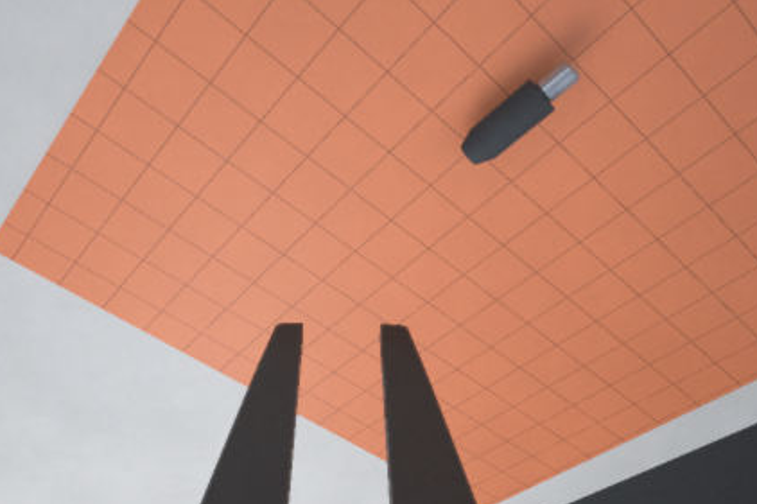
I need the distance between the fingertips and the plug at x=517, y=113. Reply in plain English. Distance from the claw tips to the plug at x=517, y=113 is estimated at 11.1 centimetres.
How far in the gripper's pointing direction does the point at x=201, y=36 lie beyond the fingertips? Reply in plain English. Depth-wise, along the approach, the point at x=201, y=36 lies in front of the fingers by 10.2 centimetres.
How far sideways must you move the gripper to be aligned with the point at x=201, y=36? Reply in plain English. The left/right gap between the gripper fingers and the point at x=201, y=36 measures 5.3 centimetres left.
